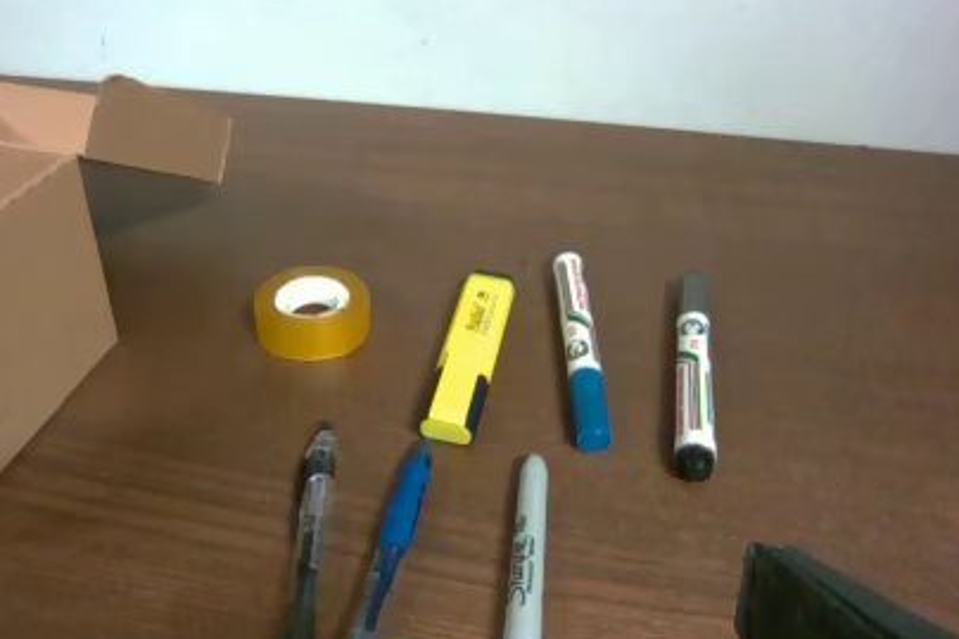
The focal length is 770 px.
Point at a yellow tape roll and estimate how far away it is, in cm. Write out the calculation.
Location: (314, 298)
Opposite edges: (255, 313), (369, 313)
Apparent span = 369 - 255 = 114 px
Physical span ≈ 5.5 cm
Depth = focal length * physical span / apparent span = 770 * 5.5 / 114 = 37.1 cm
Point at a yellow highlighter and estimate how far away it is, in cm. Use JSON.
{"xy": [478, 329], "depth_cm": 36.8}
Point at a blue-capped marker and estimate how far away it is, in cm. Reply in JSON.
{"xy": [582, 357], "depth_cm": 34.9}
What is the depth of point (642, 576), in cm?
27.6
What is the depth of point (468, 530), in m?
0.290
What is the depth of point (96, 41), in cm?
63.5
